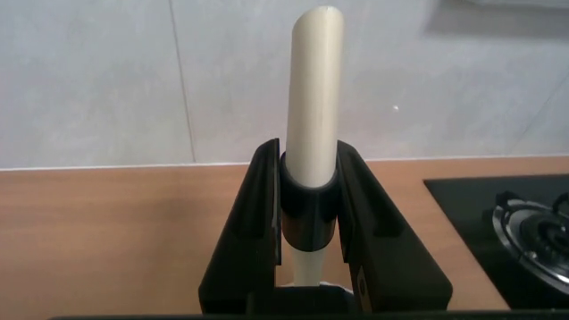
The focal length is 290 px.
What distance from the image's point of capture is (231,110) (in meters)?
0.57

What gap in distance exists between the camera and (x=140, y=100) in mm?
534

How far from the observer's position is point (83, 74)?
19.18 inches

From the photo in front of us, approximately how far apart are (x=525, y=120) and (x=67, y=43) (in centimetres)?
94.7

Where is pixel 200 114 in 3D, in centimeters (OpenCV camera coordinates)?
(-16.5, -8.9, 57.2)

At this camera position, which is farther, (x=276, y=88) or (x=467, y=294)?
(x=276, y=88)

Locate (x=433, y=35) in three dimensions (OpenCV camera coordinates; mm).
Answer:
(272, -227, 524)

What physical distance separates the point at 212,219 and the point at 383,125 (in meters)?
0.42

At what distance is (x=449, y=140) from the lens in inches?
27.99

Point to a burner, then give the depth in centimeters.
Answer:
(535, 236), 48.9 centimeters

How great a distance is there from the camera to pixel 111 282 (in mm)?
418

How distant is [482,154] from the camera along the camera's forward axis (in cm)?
73.9

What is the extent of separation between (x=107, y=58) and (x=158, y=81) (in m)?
0.08

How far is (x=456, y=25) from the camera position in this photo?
19.78 inches

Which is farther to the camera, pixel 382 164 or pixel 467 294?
pixel 382 164

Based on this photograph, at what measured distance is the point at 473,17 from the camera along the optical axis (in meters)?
0.49

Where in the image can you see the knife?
[313, 97]

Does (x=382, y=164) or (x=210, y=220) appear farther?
(x=382, y=164)

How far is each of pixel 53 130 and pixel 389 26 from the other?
0.65 meters
